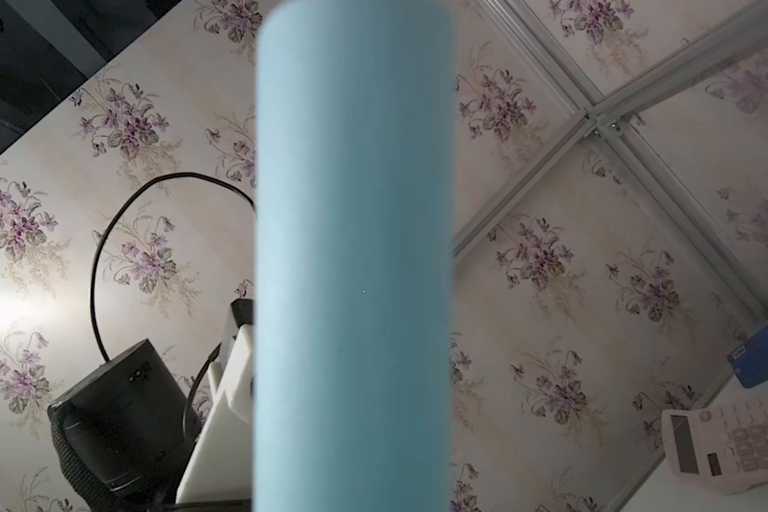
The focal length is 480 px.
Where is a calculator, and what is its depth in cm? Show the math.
Location: (737, 444)
Edges: (738, 399), (752, 486)
Size in pixels = √((752 − 738)² + (486 − 399)²) = 88 px
Actual size ≈ 11.0 cm
Depth = focal length × actual size ÷ size in pixels = 480 × 11.0 ÷ 88 = 60.0 cm
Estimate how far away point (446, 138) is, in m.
0.06
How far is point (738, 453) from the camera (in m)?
0.56
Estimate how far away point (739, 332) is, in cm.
77.4
